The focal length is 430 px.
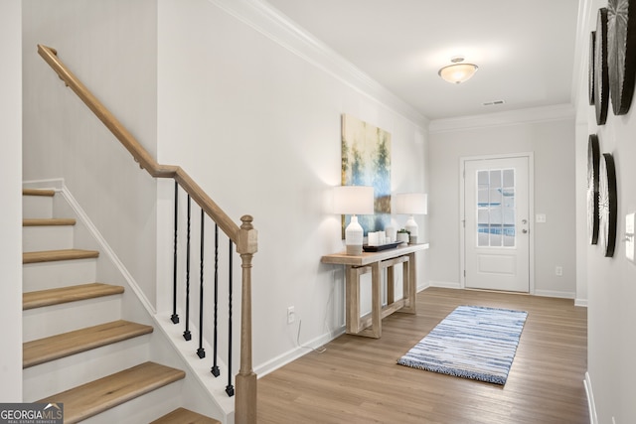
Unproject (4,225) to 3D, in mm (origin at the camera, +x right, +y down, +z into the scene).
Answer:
(-1120, 50, 1520)

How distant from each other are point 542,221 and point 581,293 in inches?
44.6

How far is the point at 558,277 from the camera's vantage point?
598cm

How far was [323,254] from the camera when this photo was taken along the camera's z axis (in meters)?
3.85

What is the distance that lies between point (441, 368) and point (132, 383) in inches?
84.5

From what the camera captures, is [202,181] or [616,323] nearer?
[616,323]

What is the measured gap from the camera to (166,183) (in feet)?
7.90

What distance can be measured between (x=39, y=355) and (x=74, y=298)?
386 millimetres

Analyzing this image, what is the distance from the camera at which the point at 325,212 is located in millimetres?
3889

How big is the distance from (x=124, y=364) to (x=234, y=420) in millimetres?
646

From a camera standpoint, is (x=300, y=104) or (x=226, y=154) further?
(x=300, y=104)

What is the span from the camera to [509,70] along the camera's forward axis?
4.50m

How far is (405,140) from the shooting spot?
595 centimetres

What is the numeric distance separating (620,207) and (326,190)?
8.78 feet

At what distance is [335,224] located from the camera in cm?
407

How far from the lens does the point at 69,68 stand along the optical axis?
278 centimetres

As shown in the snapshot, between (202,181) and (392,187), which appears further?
(392,187)

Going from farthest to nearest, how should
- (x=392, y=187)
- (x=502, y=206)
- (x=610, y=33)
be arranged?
(x=502, y=206), (x=392, y=187), (x=610, y=33)

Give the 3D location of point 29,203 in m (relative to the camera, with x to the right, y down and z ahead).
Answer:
(-1.89, -0.06, 2.79)

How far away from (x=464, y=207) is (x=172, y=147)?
525cm

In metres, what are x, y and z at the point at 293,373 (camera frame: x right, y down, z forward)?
(-0.18, 1.18, 3.10)

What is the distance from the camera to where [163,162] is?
2.40 meters

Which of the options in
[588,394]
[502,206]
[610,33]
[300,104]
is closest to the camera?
[610,33]
